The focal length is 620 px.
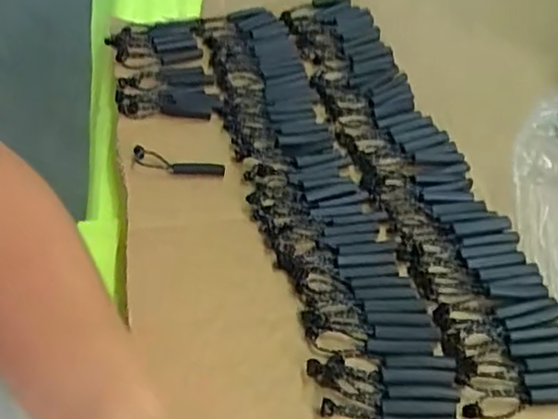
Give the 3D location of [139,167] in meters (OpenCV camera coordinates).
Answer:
(-0.100, -0.030, 0.437)

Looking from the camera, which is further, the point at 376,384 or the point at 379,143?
the point at 379,143

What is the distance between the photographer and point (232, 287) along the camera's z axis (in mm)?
378

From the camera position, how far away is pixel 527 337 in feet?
1.15

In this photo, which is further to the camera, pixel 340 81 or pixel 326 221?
pixel 340 81

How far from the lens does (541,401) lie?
326mm

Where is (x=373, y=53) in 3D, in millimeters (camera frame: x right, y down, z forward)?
(81, -134, 533)

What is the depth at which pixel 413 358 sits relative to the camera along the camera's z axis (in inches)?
13.35

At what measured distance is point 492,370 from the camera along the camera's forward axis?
338 mm

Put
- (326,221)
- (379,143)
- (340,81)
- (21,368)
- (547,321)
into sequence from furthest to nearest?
(340,81) → (379,143) → (326,221) → (547,321) → (21,368)

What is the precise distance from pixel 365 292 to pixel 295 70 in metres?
0.23

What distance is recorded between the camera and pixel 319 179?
430 millimetres

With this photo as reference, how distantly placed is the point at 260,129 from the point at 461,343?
0.706 feet

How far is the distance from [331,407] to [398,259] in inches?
4.44

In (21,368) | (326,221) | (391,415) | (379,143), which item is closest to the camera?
(21,368)

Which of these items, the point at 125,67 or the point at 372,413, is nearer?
the point at 372,413

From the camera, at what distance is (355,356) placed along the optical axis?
0.34 m

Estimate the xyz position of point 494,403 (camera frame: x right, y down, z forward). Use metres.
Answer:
(0.112, 0.101, 0.325)

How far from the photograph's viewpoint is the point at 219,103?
487 millimetres

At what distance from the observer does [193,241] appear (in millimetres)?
401

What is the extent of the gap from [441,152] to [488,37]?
0.34 meters

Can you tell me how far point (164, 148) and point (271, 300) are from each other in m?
0.15

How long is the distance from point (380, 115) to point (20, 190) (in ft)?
0.90
